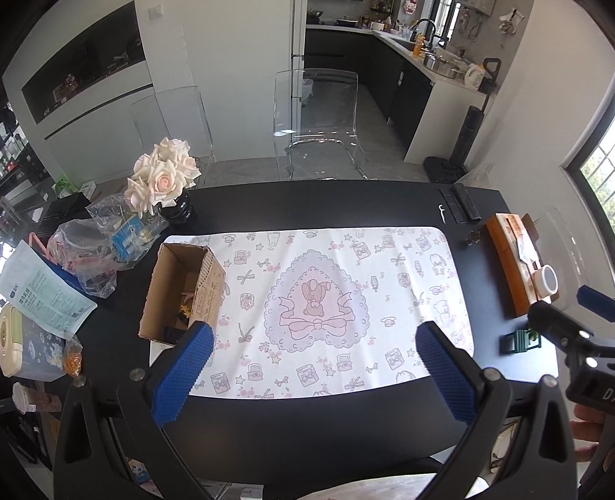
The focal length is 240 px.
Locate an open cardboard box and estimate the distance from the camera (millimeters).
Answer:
(181,287), 504 millimeters

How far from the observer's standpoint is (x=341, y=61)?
2.276m

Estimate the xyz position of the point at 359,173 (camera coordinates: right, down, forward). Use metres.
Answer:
(0.271, -0.398, 1.195)

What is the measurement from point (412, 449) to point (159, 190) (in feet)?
2.529

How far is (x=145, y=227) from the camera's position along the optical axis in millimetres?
560

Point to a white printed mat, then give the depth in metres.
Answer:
[328, 303], 0.524 metres

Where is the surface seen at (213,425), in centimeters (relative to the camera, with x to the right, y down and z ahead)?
(-20.1, 36.8, 38.0)

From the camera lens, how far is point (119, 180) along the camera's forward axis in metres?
1.708

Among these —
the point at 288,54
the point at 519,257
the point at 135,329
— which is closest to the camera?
the point at 135,329

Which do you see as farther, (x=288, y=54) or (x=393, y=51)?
(x=393, y=51)

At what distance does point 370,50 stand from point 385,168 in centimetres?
178.5

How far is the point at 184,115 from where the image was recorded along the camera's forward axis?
3.413ft

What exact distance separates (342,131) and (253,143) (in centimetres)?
77.8

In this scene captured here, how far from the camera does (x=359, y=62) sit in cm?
227.3

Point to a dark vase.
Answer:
[180,210]

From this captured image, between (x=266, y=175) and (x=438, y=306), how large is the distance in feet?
5.053

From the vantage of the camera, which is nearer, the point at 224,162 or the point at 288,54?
the point at 288,54

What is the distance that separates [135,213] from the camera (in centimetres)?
58.4

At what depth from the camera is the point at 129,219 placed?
57.5cm

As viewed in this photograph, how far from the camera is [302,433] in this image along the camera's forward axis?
0.386 metres

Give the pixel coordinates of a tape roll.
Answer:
[545,281]
